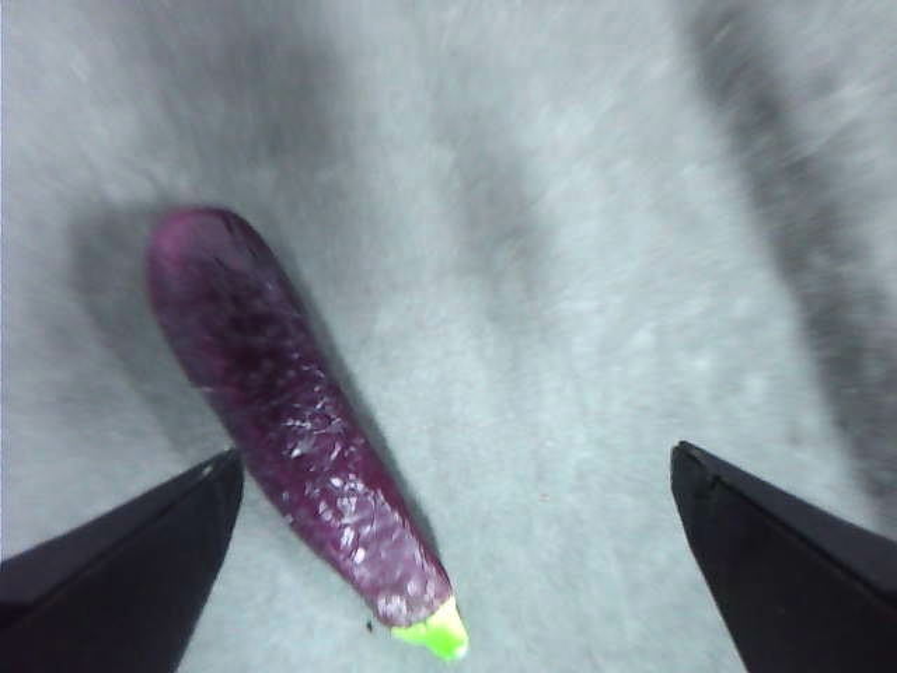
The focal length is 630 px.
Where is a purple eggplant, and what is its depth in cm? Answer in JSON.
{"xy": [231, 314], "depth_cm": 19.0}
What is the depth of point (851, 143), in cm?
29.8
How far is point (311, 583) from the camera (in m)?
0.22
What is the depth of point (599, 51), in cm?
27.0
